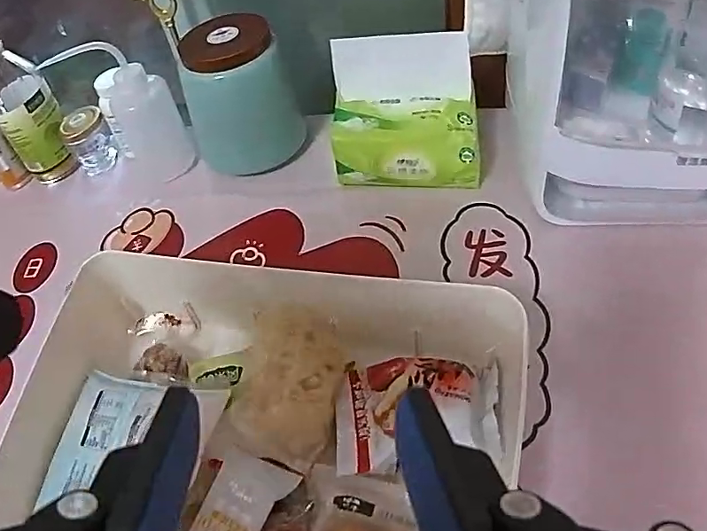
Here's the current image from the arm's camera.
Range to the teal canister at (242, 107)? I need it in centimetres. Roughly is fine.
47 centimetres
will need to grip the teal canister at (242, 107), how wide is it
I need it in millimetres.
96 millimetres
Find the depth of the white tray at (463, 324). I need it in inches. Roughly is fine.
13 inches
